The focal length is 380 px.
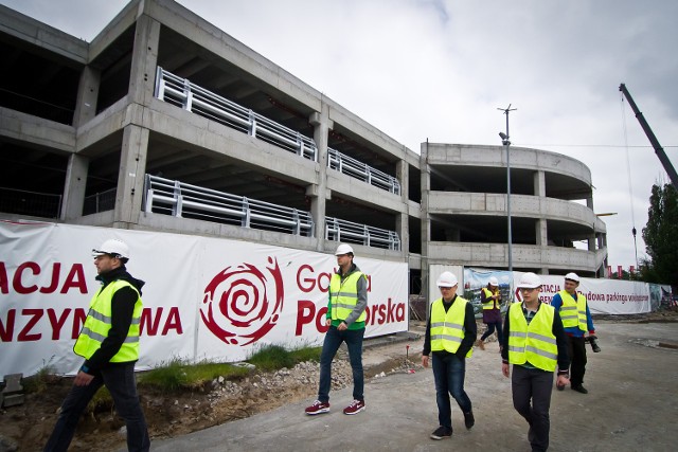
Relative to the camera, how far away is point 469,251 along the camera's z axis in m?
22.2

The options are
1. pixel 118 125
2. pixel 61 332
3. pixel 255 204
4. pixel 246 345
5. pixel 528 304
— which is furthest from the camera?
pixel 255 204

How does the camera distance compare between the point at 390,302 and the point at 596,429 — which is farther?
the point at 390,302

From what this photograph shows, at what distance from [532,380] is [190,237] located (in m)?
5.04

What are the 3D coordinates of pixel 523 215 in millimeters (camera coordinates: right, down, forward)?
(11129, -638, 22984)

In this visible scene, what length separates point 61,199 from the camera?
1241cm

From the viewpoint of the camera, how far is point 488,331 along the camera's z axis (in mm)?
9719

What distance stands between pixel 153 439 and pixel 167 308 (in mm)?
2088

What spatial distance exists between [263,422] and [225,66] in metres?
11.2

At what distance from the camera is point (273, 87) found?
1349 cm

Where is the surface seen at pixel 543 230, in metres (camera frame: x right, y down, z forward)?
(12.45, 0.26, 23.19)

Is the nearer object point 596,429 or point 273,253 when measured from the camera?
point 596,429

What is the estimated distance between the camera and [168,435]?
408cm

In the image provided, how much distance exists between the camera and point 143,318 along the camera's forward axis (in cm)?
541

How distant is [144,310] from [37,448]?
2035 mm

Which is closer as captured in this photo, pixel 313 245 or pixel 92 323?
pixel 92 323

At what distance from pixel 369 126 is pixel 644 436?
15936 millimetres

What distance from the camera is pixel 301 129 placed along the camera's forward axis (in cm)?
1747

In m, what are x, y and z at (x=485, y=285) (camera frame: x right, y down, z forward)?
(6.29, 2.54, 16.36)

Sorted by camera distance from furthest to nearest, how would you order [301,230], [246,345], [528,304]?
[301,230]
[246,345]
[528,304]

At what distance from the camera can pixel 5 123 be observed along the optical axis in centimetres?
1028

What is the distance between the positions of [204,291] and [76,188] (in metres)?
8.02

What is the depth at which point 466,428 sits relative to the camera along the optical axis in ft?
13.7
